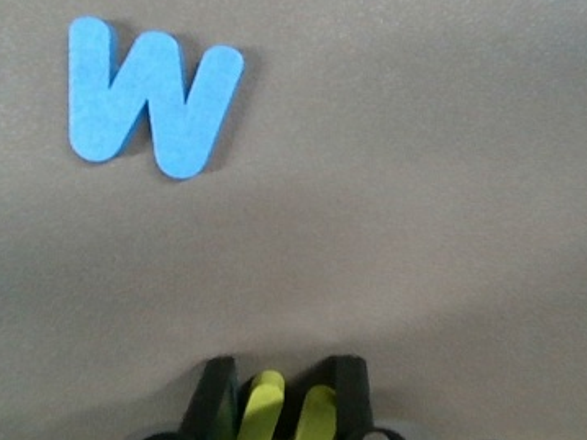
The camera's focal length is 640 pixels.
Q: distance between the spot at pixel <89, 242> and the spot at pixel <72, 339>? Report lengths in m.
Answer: It comes to 0.025m.
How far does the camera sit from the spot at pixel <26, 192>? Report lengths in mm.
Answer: Maybe 153mm.
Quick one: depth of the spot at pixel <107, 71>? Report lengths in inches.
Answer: Estimated at 5.5in.
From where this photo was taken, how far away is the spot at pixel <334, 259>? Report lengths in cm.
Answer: Its depth is about 15.7cm.
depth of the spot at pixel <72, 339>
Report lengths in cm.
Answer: 16.1cm from the camera.
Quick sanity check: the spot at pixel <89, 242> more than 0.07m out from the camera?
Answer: Yes
